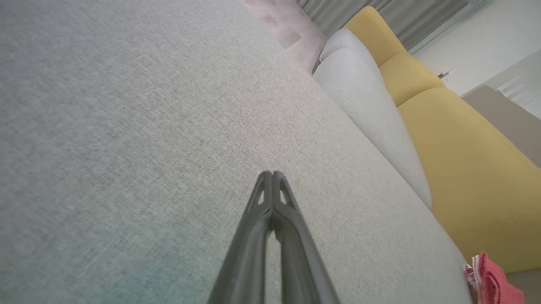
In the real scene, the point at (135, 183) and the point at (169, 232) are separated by 0.033m, point to point.
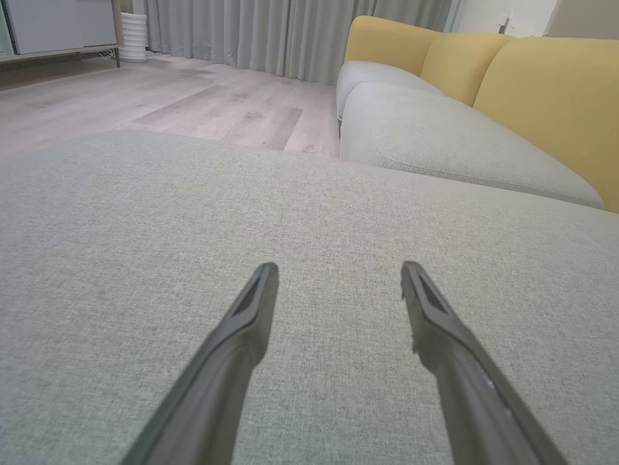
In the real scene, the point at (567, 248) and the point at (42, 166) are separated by 0.530m, point to point.
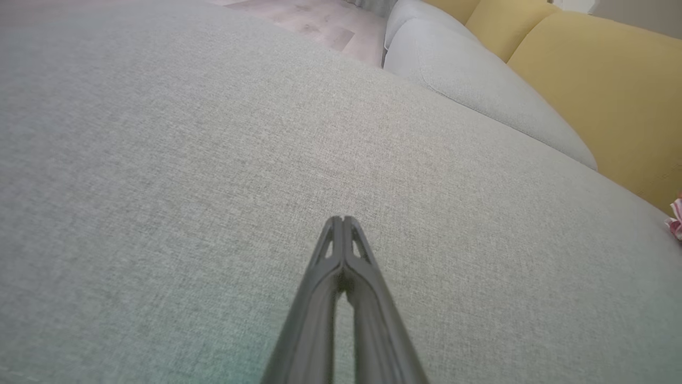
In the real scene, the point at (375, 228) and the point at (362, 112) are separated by 0.131m, point to point.
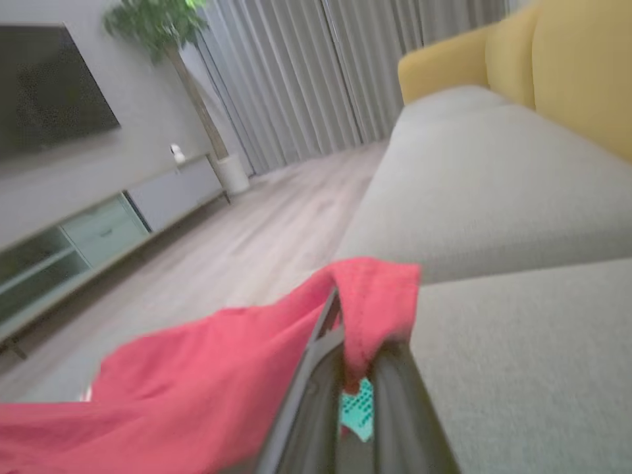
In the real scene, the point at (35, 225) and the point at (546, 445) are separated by 2.550m, point to point.
